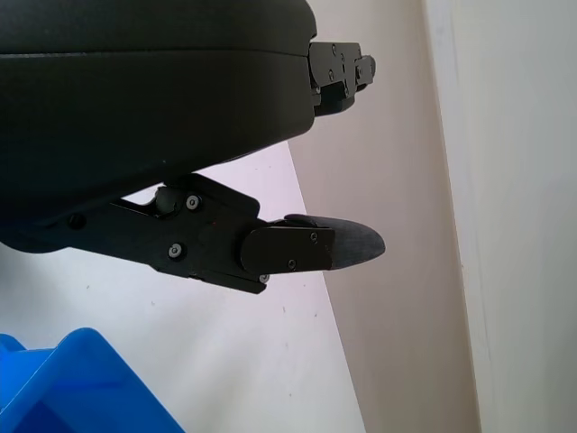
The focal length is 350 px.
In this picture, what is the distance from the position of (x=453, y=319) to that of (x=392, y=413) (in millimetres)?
244

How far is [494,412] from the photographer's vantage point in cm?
60.6

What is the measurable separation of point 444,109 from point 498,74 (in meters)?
0.07

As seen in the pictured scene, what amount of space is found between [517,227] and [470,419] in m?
0.38

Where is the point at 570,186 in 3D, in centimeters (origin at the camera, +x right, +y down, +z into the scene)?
(35.9, -3.4, 44.5)

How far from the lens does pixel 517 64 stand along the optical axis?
41.1 centimetres

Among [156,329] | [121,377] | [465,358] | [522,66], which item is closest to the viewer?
[121,377]

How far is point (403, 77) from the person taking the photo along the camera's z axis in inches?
17.44

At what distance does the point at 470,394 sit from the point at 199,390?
523 mm

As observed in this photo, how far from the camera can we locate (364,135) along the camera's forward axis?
0.48 metres

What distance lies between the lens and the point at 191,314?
0.30 meters

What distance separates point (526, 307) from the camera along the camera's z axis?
0.52 meters

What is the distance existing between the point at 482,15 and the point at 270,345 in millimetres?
447

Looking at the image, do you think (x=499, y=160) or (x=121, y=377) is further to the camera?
(x=499, y=160)

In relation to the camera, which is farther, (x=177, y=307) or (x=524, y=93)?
(x=524, y=93)

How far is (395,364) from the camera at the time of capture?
0.62 m

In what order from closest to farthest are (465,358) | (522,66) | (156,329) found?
(156,329) → (522,66) → (465,358)

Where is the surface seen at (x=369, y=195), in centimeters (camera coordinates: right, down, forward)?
(11.8, -2.6, 51.3)

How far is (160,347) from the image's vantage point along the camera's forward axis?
0.868 feet

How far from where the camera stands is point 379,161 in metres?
0.49

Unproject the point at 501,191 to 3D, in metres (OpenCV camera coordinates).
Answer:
(0.285, -0.028, 0.467)

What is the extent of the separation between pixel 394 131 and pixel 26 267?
42.3cm

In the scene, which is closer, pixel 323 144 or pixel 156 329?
pixel 156 329
